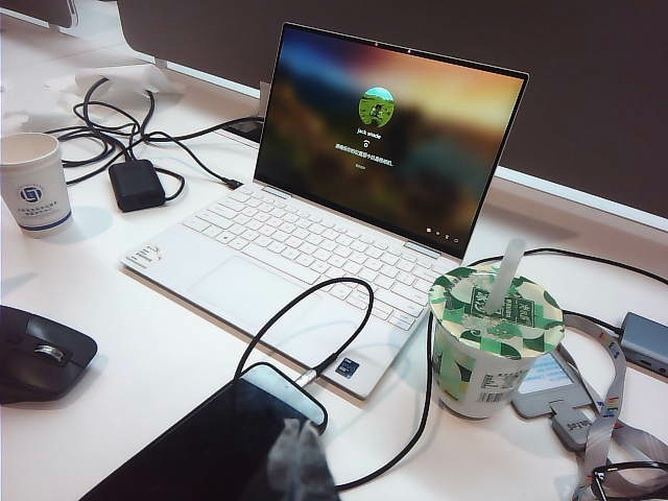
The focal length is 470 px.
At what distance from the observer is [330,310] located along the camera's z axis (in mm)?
445

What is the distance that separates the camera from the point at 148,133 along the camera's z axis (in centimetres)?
74.3

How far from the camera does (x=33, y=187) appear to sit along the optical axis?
48.3cm

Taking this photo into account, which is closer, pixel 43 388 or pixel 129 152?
pixel 43 388

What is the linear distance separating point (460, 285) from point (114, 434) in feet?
0.896

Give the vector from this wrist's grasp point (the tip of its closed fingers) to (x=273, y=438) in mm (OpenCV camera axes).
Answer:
(-38, 96, 239)

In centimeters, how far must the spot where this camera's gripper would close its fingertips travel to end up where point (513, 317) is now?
26.4

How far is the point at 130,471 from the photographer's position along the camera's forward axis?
0.313 meters

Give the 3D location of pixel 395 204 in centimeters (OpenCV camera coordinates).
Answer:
(6.3, -5.1, 54.1)

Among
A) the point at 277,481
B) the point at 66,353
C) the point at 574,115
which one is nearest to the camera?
the point at 277,481

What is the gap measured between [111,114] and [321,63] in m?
0.427

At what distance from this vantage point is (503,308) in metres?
0.333

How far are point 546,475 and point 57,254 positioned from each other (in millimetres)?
494

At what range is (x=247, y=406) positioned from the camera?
0.356 metres

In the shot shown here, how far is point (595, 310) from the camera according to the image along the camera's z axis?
0.474 m

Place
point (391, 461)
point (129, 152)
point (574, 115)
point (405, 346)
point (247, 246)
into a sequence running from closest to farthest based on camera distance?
point (391, 461) → point (405, 346) → point (247, 246) → point (574, 115) → point (129, 152)

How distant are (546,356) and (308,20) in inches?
22.97

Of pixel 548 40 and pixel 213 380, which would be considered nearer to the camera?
pixel 213 380

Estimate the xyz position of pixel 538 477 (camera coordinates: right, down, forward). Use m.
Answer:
(0.138, 0.160, 0.333)

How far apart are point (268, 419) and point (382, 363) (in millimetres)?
105

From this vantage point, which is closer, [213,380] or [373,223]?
[213,380]

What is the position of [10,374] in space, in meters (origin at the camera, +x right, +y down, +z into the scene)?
(-0.239, 0.091, 0.345)

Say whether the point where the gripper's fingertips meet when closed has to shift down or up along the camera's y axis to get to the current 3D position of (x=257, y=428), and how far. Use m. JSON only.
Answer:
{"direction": "down", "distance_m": 0.092}

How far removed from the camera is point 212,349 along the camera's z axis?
0.409 m

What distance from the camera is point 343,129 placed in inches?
21.89

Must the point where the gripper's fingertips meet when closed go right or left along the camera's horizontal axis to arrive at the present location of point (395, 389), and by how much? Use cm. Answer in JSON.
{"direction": "right", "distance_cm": 5.3}

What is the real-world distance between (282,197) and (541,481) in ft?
1.349
